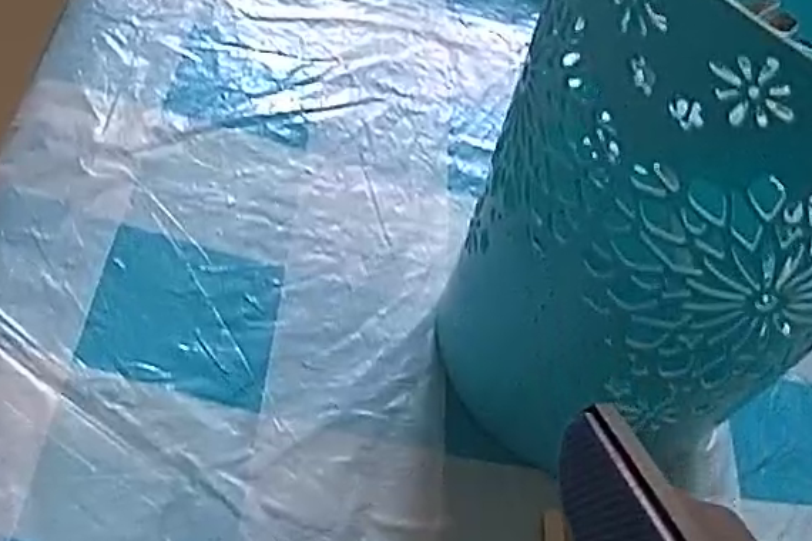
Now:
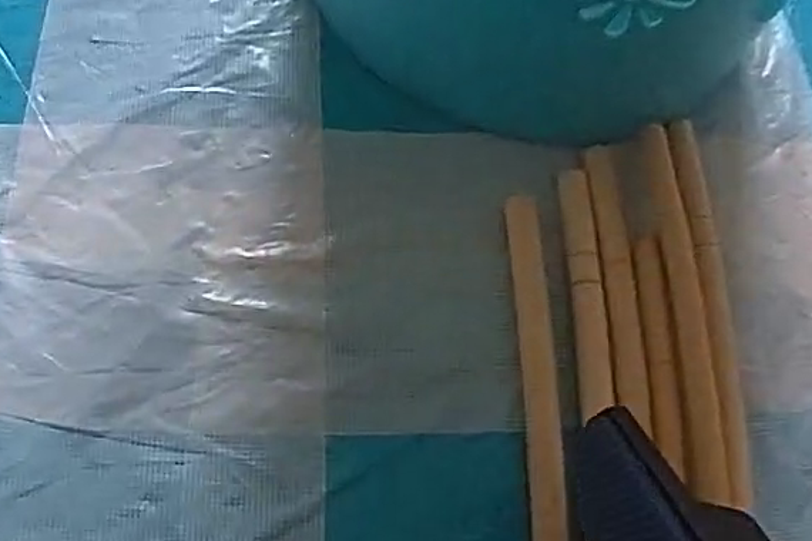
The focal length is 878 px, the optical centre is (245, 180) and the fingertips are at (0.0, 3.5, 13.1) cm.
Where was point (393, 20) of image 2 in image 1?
[503, 398]
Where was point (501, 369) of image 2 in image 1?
out of view
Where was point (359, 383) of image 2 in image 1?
out of view
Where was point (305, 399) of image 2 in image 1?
out of view
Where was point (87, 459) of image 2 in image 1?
out of view
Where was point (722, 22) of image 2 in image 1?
[693, 426]
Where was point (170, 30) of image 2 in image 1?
[353, 368]
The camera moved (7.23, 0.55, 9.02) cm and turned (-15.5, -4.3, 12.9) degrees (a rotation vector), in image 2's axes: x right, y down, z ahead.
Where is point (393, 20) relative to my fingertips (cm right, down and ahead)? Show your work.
Match in image 1: (503, 398)
Lens distortion: too large to triangulate
Depth ≈ 15.1 cm
Right of the camera = (x - centre x) * depth / focal length = (393 - 245) * 15.1 / 878 = 2.5 cm
Down from the camera = (y - centre y) * depth / focal length = (20 - 180) * 15.1 / 878 = -2.8 cm
From the fingertips = (right, down, depth) - fingertips = (2.5, -2.8, 15.1) - (0.0, 3.5, 13.1) = (2.5, -6.3, 2.0) cm
Between the fingers? no
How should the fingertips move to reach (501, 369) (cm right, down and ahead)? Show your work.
Match in image 1: out of view, so can't triangulate
Depth ≈ 13.7 cm
Right of the camera ≈ 4.2 cm
Down from the camera ≈ 3.1 cm
From the fingertips = (right, down, depth) - fingertips = (4.2, 3.1, 13.7) - (0.0, 3.5, 13.1) = (4.2, -0.4, 0.6) cm
Between the fingers? maybe
